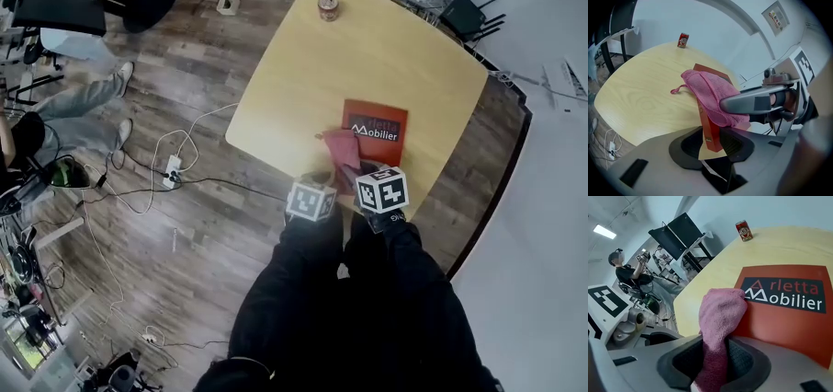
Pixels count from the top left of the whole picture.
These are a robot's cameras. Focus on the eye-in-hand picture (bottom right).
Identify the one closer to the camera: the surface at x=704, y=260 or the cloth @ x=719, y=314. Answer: cloth @ x=719, y=314
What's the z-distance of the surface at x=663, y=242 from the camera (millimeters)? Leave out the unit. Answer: 817
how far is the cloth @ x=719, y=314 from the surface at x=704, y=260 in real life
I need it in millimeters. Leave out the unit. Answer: 2672
